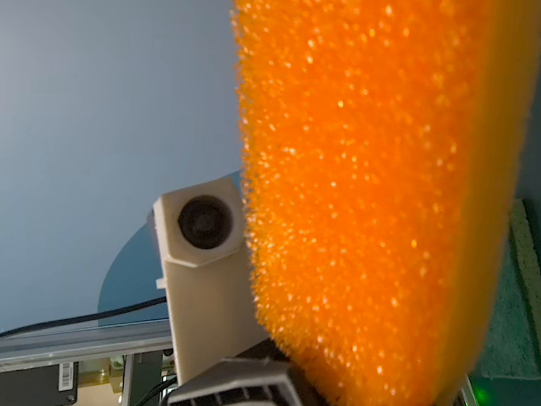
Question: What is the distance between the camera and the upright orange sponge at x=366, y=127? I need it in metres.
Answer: 0.072 metres

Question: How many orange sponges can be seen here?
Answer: There is one orange sponge.

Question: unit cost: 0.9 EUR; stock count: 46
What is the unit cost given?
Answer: 0.9 EUR

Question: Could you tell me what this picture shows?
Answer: A bright orange sponge fills much of the view in close-up, with a white device with a round dark opening, a black cable and a blue-grey wall behind it.

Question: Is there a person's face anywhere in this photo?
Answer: No, there isn't.

